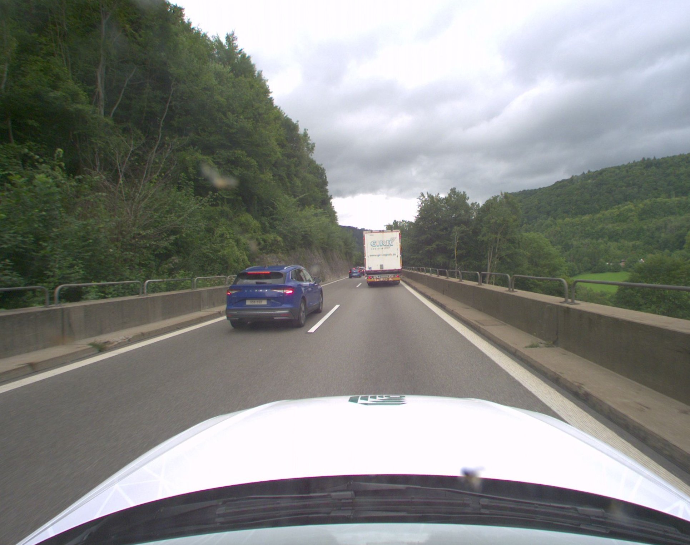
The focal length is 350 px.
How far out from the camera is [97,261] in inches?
496

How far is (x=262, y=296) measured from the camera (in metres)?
7.39

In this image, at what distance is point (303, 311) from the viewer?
29.9ft

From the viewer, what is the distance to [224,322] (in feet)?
24.1

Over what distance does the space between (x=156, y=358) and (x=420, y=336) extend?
4950 millimetres

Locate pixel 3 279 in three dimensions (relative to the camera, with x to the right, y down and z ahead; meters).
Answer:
(-8.18, 0.15, 9.08)

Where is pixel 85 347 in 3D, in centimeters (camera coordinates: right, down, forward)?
(-461, 132, 665)

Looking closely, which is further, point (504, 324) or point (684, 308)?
point (684, 308)

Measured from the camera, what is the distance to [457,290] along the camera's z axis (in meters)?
12.6

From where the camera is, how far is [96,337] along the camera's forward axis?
7.71 meters

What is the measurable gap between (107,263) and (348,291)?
38.7 feet

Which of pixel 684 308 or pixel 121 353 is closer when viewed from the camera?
pixel 121 353

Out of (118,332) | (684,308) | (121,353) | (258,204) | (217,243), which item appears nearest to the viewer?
(121,353)

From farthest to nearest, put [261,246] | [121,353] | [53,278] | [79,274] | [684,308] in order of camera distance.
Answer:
[684,308]
[261,246]
[79,274]
[53,278]
[121,353]

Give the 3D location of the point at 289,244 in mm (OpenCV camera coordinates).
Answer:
(-4774, -2393, 30803)

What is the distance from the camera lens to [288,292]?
312 inches

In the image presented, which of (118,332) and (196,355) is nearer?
(196,355)

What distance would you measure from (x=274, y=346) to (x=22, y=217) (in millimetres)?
8669

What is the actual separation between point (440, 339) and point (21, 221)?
42.6 feet

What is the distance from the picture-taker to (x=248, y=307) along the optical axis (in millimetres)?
7411

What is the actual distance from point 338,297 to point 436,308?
664cm

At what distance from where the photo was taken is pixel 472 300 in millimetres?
10642

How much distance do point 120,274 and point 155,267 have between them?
4.53 meters
